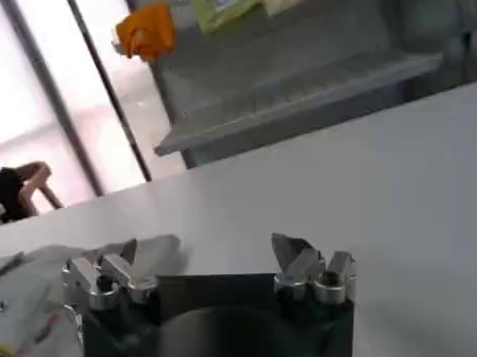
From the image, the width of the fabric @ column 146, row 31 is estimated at 7 inches.
